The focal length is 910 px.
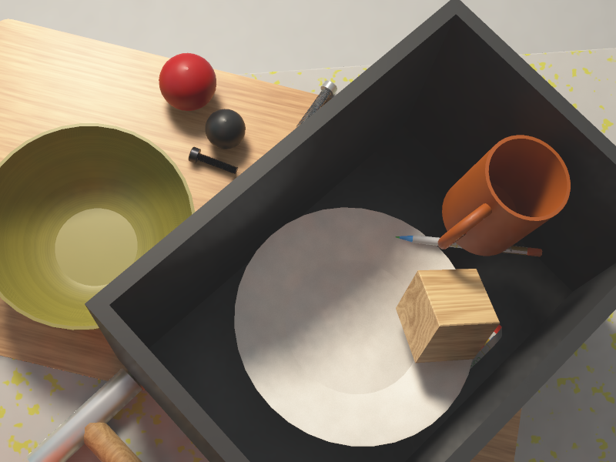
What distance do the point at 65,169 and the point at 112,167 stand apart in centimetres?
4.4

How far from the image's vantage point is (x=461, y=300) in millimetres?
731

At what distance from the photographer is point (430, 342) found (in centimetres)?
72.5

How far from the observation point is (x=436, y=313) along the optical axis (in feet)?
2.345

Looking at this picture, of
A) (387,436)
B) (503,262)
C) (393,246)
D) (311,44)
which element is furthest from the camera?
(311,44)

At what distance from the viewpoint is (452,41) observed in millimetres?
764

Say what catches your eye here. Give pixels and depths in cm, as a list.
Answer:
- cube (446, 315): 71.7 cm
- plate (341, 329): 78.3 cm
- bolt (320, 99): 93.0 cm
- mug (517, 184): 79.3 cm

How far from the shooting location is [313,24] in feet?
6.419

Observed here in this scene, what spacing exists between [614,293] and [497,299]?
0.223 metres

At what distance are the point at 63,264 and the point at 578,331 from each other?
47.3cm

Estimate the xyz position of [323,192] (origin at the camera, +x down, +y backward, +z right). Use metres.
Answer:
(-0.037, -0.893, 0.015)

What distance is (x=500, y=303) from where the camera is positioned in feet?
2.917

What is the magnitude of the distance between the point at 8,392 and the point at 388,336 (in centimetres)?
34.7

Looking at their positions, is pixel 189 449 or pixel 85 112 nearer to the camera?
pixel 189 449

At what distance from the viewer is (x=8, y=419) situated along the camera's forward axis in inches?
32.24

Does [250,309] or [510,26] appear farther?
[510,26]

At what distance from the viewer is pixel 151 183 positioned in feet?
2.840

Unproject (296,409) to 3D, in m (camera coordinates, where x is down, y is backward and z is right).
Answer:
(0.145, -0.740, -0.010)
